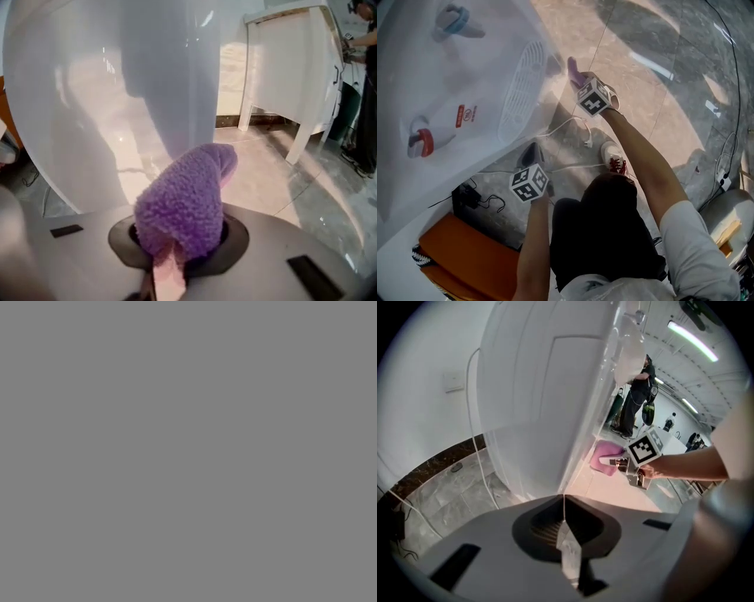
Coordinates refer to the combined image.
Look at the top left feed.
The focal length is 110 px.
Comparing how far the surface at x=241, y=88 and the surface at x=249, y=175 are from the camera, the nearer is the surface at x=249, y=175.
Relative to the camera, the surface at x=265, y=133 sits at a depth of 693 millimeters.
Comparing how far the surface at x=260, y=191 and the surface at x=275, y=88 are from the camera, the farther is the surface at x=275, y=88.
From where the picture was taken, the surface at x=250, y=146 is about 541 millimeters away.
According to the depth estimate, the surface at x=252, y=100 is 590 millimeters from the camera.
